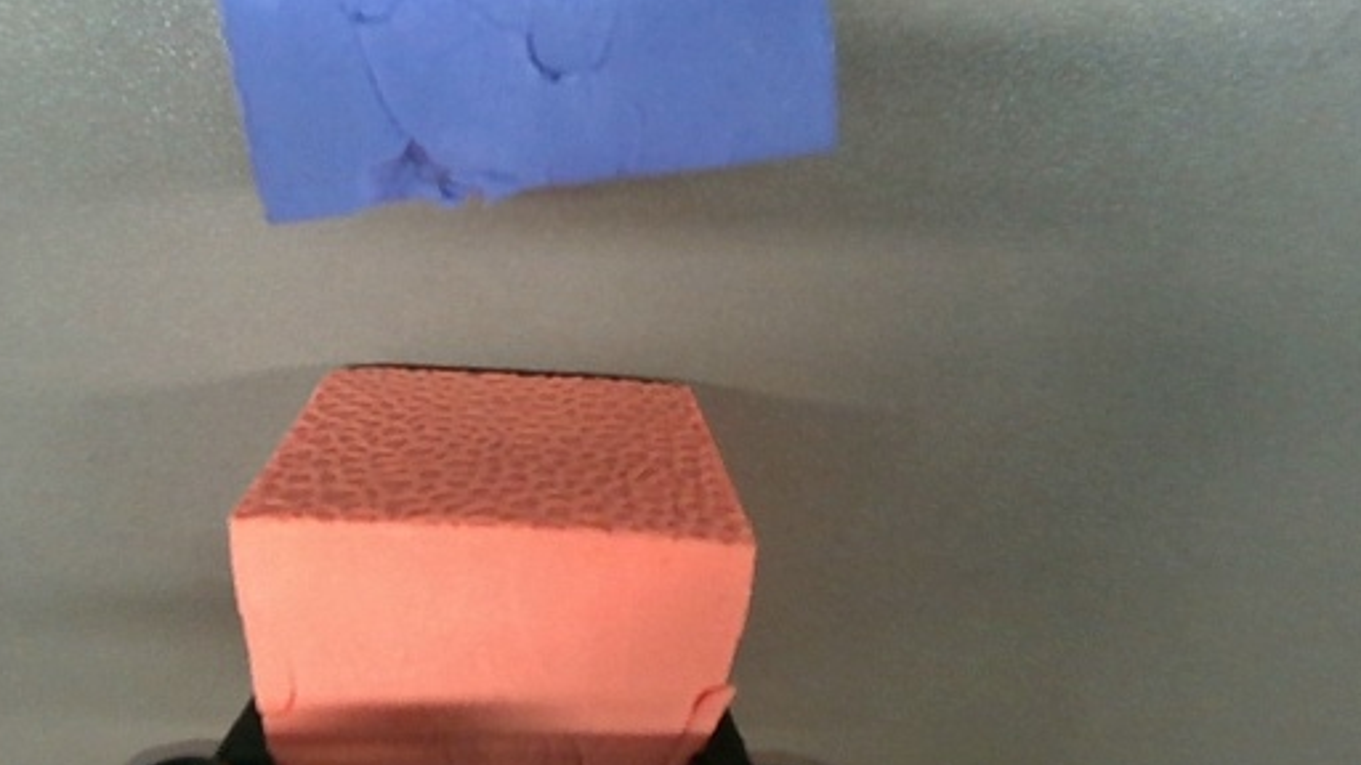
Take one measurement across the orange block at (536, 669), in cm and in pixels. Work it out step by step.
Real size: about 5.3 cm
Edges: (253, 669), (729, 669)
Size in the image = 729 - 253 = 476 px
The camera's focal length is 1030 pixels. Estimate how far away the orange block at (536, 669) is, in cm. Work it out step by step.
Depth = focal length * real size / size in the image = 1030 * 5.3 / 476 = 11.5 cm
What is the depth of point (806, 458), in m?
0.18
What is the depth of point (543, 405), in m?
0.15
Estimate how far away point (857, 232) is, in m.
0.17
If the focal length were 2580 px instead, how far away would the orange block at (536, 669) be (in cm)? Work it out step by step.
Depth = focal length * real size / size in the image = 2580 * 5.3 / 476 = 28.7 cm
